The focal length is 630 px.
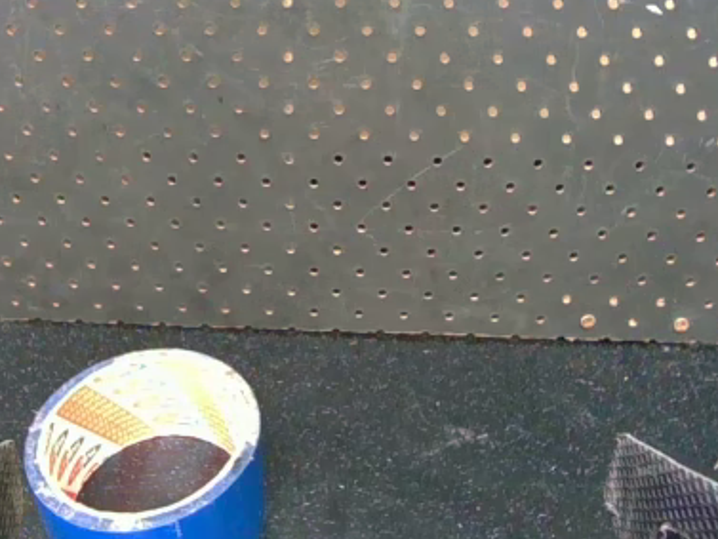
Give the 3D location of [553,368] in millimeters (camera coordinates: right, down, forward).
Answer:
(105, 54, 348)

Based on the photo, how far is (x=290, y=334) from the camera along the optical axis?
36.8 cm

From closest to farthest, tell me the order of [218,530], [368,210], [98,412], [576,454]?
[218,530], [98,412], [576,454], [368,210]

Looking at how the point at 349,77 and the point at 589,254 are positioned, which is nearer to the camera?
the point at 349,77

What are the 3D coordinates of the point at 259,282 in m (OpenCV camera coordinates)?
(-0.058, 0.008, 0.358)

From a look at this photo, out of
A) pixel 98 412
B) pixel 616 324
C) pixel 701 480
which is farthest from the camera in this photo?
pixel 616 324

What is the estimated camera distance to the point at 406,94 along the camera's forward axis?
314mm

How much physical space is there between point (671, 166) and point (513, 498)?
0.185 metres

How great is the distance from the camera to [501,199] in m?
0.336

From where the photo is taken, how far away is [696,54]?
12.04 inches

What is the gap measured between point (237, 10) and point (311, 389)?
19.5 cm

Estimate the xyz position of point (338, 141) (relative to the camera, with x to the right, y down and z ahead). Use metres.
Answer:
(-0.011, -0.067, 0.324)

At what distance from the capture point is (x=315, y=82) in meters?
0.312

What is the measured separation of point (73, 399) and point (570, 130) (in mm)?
265

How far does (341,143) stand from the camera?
12.78 inches

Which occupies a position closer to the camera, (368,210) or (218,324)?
(368,210)

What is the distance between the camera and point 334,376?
0.338 meters

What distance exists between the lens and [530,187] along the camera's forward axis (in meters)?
0.333

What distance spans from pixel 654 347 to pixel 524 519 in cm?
15.2

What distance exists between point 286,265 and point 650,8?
8.71 inches

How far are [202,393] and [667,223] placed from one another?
0.834ft

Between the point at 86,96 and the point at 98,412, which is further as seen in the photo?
the point at 86,96

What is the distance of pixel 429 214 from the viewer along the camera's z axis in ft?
1.114
